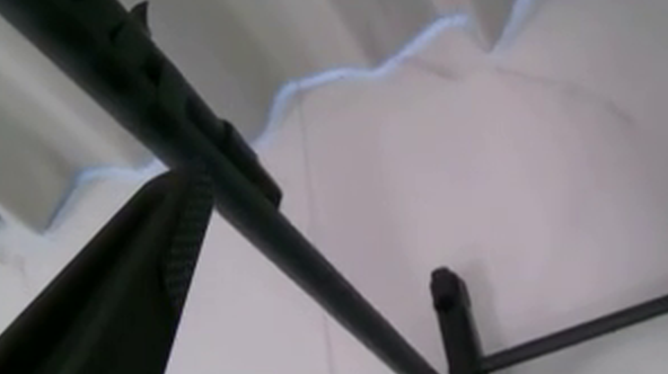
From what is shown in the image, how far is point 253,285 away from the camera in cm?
103.1

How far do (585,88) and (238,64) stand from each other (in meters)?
0.512

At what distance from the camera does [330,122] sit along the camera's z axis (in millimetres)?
1142

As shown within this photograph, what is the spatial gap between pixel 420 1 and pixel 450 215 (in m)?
0.348

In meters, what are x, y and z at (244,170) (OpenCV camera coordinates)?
(-0.048, -0.009, 0.424)

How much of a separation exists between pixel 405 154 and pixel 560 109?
0.225 meters

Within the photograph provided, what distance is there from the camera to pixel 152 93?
14.32 inches

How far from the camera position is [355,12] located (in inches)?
42.41

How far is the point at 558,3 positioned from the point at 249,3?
457 mm

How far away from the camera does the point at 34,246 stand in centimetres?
129.2

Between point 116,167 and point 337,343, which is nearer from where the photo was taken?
point 337,343

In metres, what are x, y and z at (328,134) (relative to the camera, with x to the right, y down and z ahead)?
(-0.003, -0.080, 1.132)

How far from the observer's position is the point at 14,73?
3.799 feet

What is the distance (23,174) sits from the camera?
1264 millimetres

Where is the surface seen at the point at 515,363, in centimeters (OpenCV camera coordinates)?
(20.2, 19.6, 78.7)

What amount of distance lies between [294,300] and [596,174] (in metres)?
0.425

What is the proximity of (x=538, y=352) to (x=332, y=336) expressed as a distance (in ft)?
0.875

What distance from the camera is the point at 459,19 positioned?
1.090 meters

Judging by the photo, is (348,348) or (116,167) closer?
(348,348)

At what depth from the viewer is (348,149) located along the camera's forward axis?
1.094 meters

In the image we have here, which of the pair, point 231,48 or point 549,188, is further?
point 231,48
